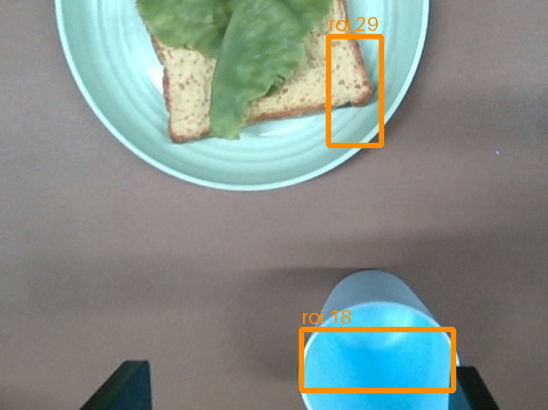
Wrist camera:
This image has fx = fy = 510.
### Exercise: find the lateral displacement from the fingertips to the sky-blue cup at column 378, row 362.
0.039 m to the right.

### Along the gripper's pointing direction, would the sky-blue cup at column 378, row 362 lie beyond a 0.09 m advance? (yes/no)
Yes.

